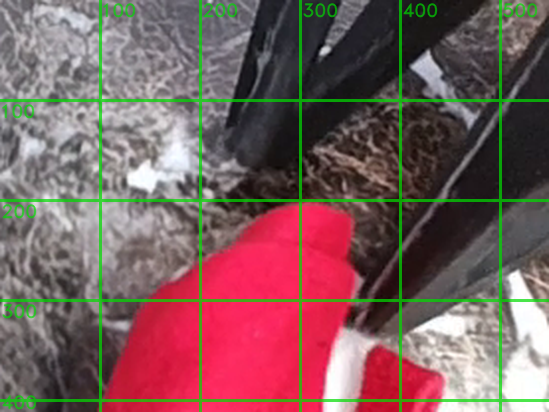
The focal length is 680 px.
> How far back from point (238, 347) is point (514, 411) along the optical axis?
4.0 centimeters
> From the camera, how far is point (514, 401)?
12.6 centimeters
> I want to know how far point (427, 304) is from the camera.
10.8 centimeters
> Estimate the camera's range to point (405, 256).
10.2 centimeters
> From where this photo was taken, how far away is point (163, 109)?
14.4 centimeters
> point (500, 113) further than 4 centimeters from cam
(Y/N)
Y
